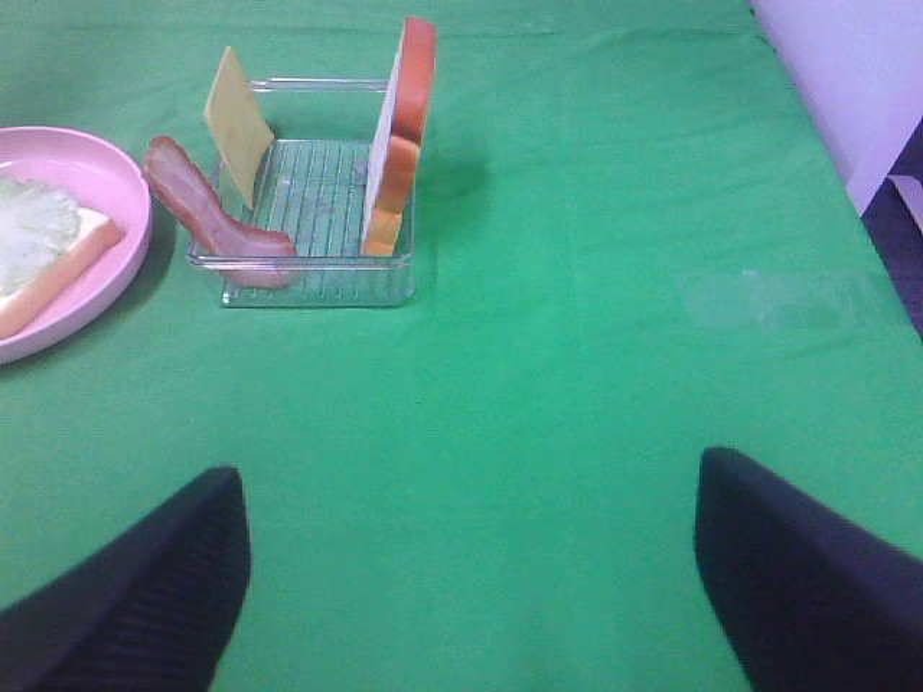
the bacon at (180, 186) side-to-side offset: left 0.159 m
